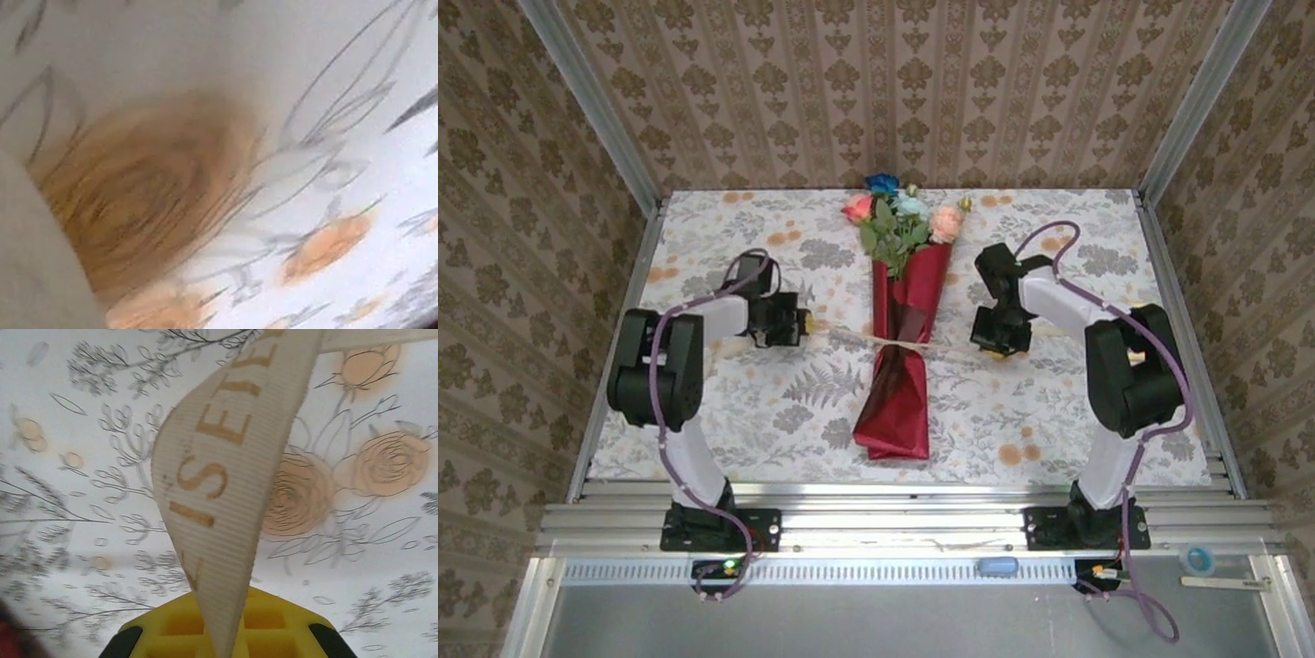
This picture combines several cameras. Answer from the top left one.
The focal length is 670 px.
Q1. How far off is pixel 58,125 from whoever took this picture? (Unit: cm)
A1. Depth: 6.2 centimetres.

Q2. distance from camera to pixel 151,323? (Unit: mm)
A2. 112 millimetres or so.

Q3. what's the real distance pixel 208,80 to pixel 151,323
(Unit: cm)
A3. Best guess: 5.5 centimetres.

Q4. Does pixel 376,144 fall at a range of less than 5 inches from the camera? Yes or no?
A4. Yes.

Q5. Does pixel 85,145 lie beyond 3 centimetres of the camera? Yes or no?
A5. Yes.

